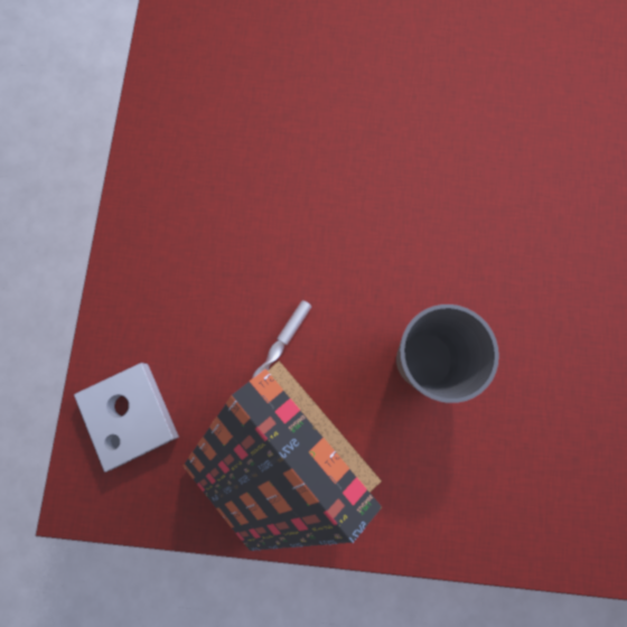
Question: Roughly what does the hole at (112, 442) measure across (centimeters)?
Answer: approximately 1.4 cm

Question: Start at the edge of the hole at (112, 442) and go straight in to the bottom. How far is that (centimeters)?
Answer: approximately 1.4 cm

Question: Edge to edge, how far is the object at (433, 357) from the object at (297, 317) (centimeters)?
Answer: approximately 8.9 cm

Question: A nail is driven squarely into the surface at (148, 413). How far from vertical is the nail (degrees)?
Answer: approximately 0°

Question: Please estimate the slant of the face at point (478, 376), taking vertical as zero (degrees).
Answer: approximately 9°

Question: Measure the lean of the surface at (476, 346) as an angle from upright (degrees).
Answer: approximately 9°

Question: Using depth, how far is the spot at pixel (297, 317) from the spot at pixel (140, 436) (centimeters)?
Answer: approximately 17.2 cm

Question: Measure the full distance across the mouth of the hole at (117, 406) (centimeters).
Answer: approximately 2.0 cm

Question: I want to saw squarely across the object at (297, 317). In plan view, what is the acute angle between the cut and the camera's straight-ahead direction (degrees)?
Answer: approximately 58°

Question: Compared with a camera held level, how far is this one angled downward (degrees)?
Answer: approximately 80°

